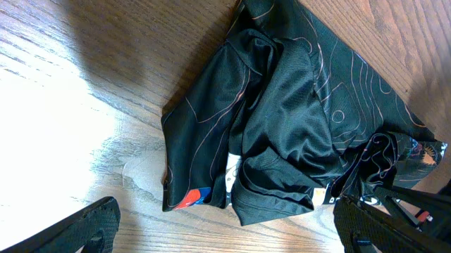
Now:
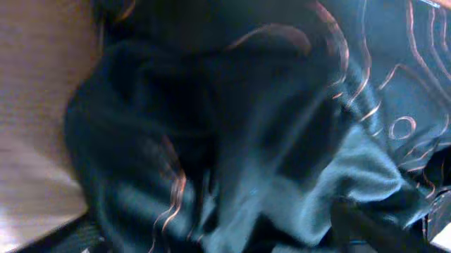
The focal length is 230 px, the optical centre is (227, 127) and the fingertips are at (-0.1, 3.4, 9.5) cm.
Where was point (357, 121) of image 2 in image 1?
[319, 100]
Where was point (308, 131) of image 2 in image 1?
[298, 93]
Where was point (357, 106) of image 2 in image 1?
[320, 94]
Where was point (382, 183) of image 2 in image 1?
[323, 145]
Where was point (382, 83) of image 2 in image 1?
[334, 88]
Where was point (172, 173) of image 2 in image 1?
[242, 86]
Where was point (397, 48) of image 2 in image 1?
[343, 75]
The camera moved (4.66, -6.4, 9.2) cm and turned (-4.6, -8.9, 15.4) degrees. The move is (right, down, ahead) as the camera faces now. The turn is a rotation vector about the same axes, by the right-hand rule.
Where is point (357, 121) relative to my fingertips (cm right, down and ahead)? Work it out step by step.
In image 1: (319, 100)
Lens distortion: small
Corrected for the turn = (319, 100) rotated by (4.6, 8.9, -15.4) degrees = (351, 47)
Disparity in y = 47 - 121 = -74 px
Pixels from centre = 47 - 127 = -80 px
Depth = (focal length * move down - pixels from centre * move ahead) / disparity = (230 * (-6.4) - (-80) * 9.2) / (-74) = (-1472 - (-736)) / (-74) = -736 / (-74) = 9.9 cm
Right of the camera = (x - centre x) * depth / focal length = (357 - 227) * 9.9 / 230 = 5.6 cm
Down from the camera = (y - centre y) * depth / focal length = (121 - 127) * 9.9 / 230 = -0.3 cm
From the fingertips = (right, down, depth) - fingertips = (5.6, -0.3, 9.9) - (-0.1, 3.4, 9.5) = (5.7, -3.7, 0.4) cm
Between the fingers? no
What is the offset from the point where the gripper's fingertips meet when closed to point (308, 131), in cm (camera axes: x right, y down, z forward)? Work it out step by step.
In image 1: (298, 93)
Lens distortion: small
Corrected for the turn = (298, 93) rotated by (4.6, 8.9, -15.4) degrees = (325, 47)
Disparity in y = 47 - 131 = -84 px
Pixels from centre = 47 - 127 = -80 px
Depth = (focal length * move down - pixels from centre * move ahead) / disparity = (230 * (-6.4) - (-80) * 9.2) / (-84) = (-1472 - (-736)) / (-84) = -736 / (-84) = 8.8 cm
Right of the camera = (x - centre x) * depth / focal length = (308 - 227) * 8.8 / 230 = 3.1 cm
Down from the camera = (y - centre y) * depth / focal length = (131 - 127) * 8.8 / 230 = 0.2 cm
From the fingertips = (right, down, depth) - fingertips = (3.1, 0.2, 8.8) - (-0.1, 3.4, 9.5) = (3.2, -3.2, -0.7) cm
Between the fingers? no
